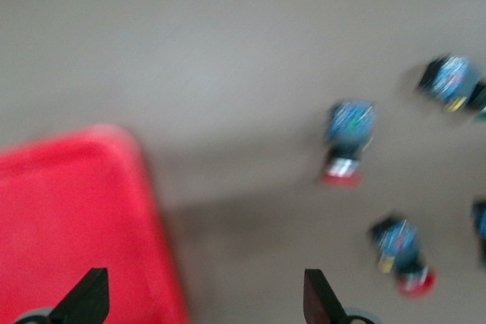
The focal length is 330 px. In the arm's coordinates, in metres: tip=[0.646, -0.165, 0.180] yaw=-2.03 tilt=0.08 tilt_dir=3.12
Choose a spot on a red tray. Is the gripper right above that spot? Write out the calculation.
Red tray: pixel (47, 225)
Where the gripper would land: (212, 179)
Error right in the picture ≈ -0.175 m
Error up in the picture ≈ -0.043 m
Picture right, in the arm's axes = (cos(yaw), sin(yaw)) = (cos(-2.03), sin(-2.03)) = (-0.443, -0.896)
Picture up, in the arm's axes = (-sin(yaw), cos(yaw)) = (0.896, -0.443)
Move = error right × picture right + error up × picture up = -0.175 × (-0.443, -0.896) + (-0.043) × (0.896, -0.443) = (0.039, 0.176) m
Goal = tip + move = (0.646, -0.165) + (0.039, 0.176) = (0.685, 0.011) m
Length of the move = √(0.039² + 0.176²) = 0.180 m
Lined up (within 0.02 m)? 0.180 ≥ 0.02, so no
